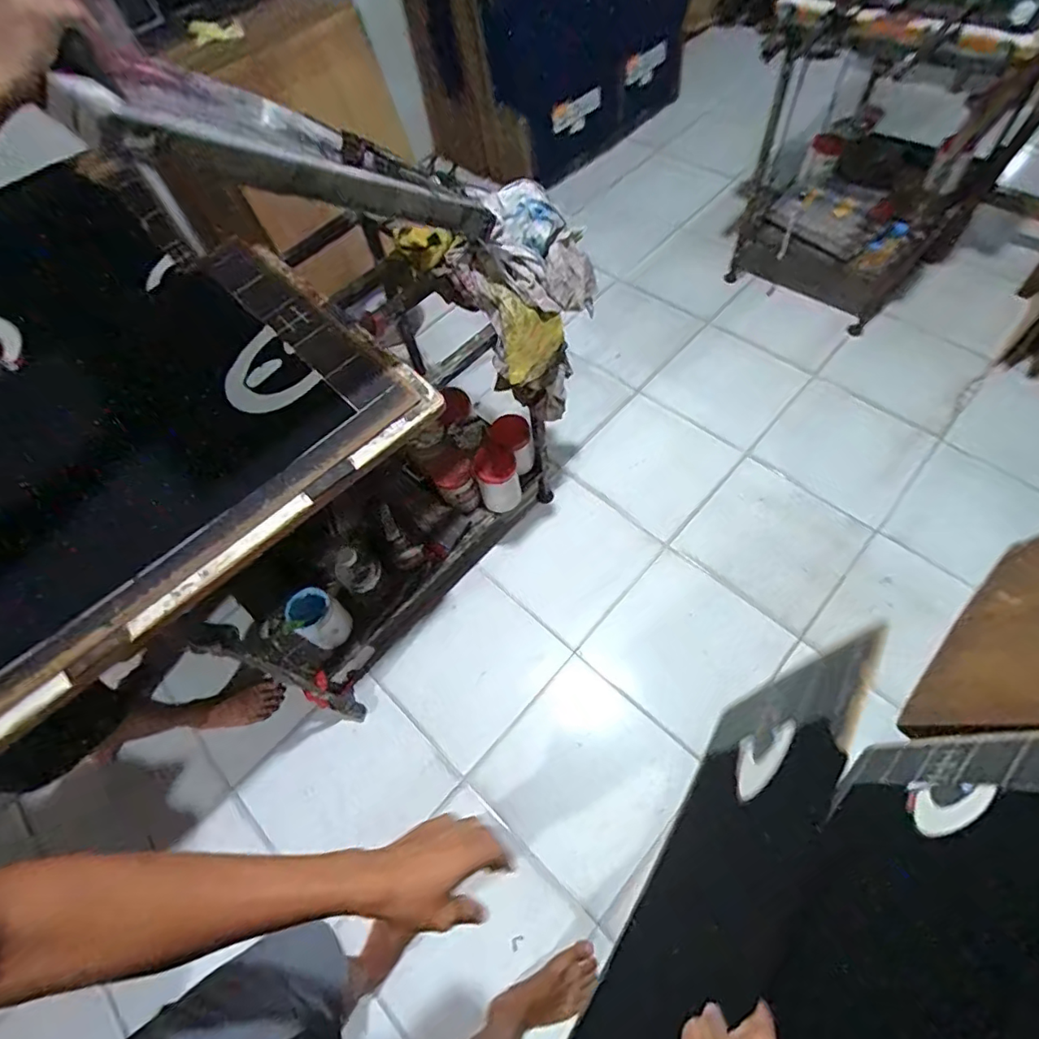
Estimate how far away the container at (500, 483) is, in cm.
131.2
